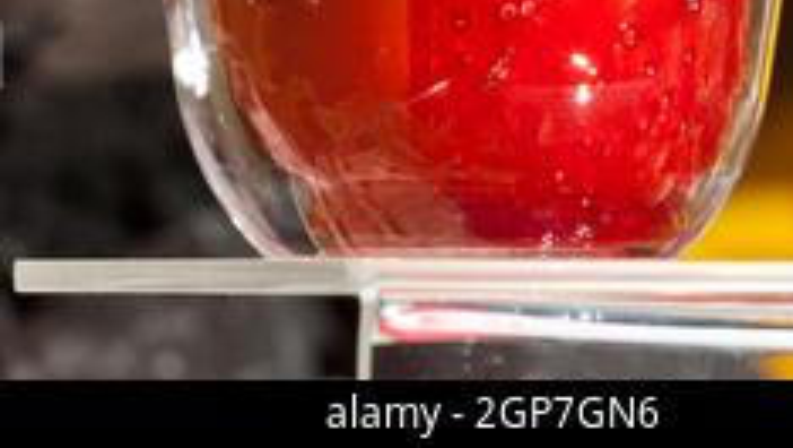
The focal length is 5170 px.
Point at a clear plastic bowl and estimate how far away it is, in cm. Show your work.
Position in the image: (472, 52)
Opposite edges: (174, 59), (770, 52)
Apparent size = sqrt((770 - 174)^2 + (59 - 52)^2) = 596 px
Real size ≈ 8.6 cm
Distance = focal length * real size / apparent size = 5170 * 8.6 / 596 = 74.6 cm
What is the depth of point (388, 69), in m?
0.738
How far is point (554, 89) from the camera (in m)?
0.741
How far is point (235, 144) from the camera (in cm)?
75.8
